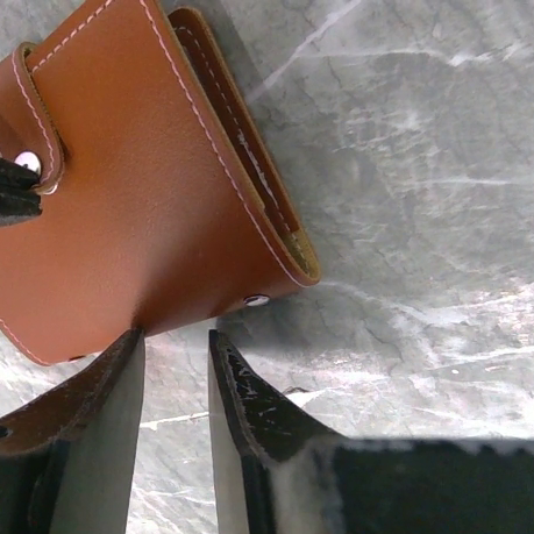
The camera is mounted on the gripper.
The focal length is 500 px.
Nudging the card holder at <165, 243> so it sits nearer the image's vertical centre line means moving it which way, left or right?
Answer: right
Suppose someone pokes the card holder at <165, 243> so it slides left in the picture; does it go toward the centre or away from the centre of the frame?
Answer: away from the centre
